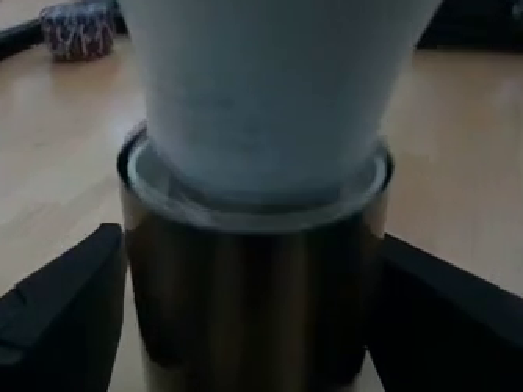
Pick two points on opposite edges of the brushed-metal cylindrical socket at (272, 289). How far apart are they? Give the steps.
Physical size ~ 4.1 cm
Opposite edges: (131, 281), (370, 295)
Size in the image = sqrt((370 - 131)**2 + (295 - 281)**2) = 239 px
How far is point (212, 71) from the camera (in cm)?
6.3
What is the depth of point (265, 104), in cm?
6.4
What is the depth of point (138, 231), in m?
0.083
